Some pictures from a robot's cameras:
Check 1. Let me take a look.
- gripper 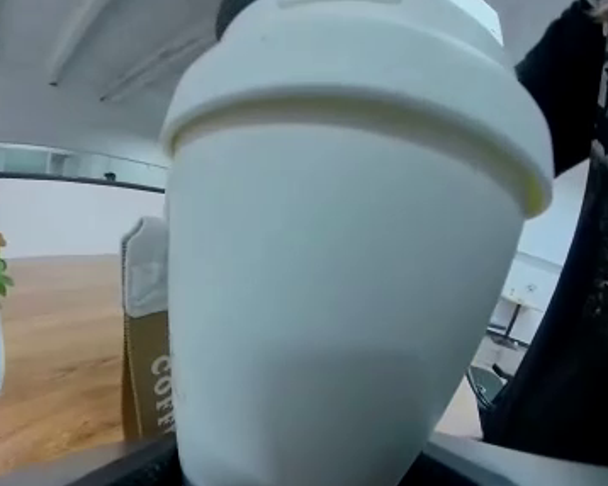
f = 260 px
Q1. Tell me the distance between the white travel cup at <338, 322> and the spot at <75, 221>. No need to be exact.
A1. 92 cm

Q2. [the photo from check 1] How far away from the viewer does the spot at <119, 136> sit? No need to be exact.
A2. 414 cm

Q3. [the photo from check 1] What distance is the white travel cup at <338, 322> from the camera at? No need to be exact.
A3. 6 cm

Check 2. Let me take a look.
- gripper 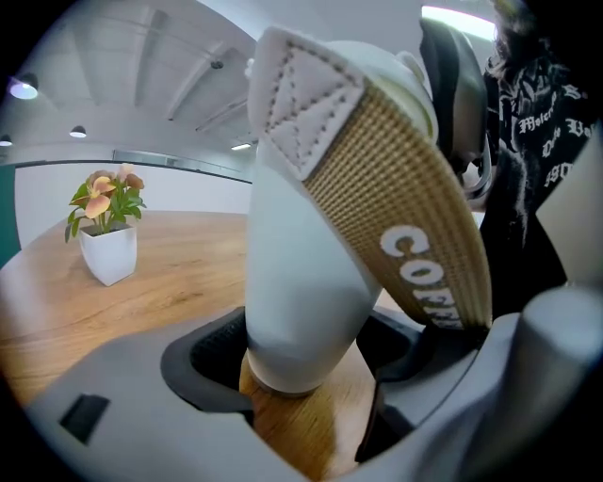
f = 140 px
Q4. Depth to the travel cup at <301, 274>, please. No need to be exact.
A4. 7 cm

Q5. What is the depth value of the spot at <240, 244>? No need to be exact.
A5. 37 cm

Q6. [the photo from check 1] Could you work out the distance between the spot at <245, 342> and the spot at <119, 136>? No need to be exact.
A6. 566 cm

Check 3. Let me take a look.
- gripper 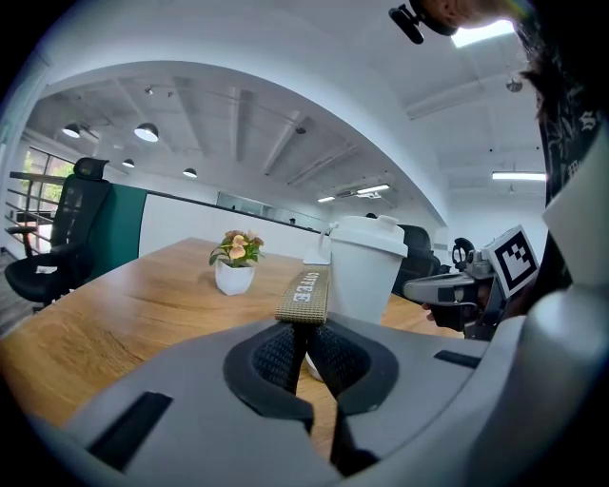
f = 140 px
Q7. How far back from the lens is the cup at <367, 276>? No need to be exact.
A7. 13 cm

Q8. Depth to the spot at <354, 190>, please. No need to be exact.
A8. 465 cm

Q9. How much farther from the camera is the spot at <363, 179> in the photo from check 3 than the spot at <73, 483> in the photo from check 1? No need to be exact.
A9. 425 cm

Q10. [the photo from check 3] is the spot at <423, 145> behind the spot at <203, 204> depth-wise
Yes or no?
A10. yes

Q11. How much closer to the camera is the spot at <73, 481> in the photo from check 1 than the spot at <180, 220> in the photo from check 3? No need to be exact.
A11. 69 cm

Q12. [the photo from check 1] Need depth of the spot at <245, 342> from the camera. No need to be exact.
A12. 6 cm

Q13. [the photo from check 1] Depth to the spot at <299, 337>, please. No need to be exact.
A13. 6 cm

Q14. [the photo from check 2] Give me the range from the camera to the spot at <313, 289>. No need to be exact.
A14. 7 cm

